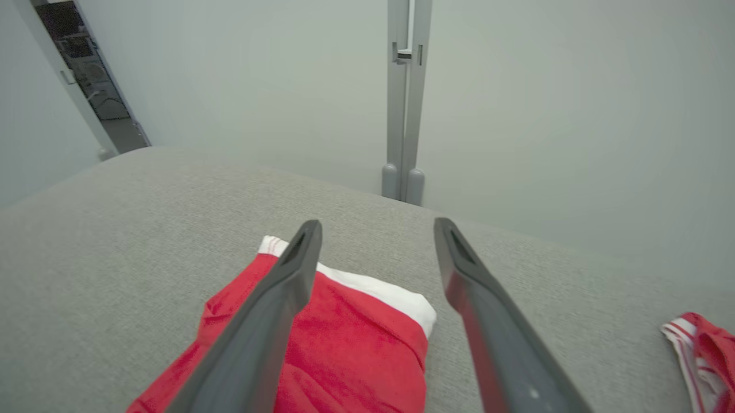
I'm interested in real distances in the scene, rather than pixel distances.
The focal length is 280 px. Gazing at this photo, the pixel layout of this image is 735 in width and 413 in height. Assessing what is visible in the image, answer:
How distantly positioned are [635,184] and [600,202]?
0.204 ft

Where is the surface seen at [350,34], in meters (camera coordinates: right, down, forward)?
(-0.033, -0.341, 0.560)

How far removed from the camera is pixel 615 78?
1.396 feet

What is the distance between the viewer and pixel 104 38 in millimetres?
867

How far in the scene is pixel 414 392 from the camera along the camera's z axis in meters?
0.17

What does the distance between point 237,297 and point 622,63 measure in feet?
1.95

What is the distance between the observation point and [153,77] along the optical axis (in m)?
0.88

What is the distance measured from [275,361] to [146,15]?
1050mm

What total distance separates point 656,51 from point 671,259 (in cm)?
41.7

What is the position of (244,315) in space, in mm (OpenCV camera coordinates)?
(-30, 27, 69)

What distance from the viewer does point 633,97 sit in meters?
0.43

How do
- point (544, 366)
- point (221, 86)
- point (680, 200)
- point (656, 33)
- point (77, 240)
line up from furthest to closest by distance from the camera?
point (221, 86) > point (680, 200) > point (656, 33) > point (77, 240) > point (544, 366)

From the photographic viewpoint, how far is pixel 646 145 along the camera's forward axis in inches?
18.00

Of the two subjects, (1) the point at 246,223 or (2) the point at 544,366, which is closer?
(2) the point at 544,366

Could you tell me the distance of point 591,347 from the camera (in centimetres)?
22.1

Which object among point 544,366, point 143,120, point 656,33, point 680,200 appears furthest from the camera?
point 143,120

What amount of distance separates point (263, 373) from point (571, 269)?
0.33 metres

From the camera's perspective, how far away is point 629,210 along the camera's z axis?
52.8 centimetres

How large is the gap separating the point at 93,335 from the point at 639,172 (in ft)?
2.55

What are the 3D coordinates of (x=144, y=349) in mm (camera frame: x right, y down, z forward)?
(-180, 116, 223)

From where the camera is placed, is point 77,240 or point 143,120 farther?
point 143,120

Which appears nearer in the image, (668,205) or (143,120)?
(668,205)

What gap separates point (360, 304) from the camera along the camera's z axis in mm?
199
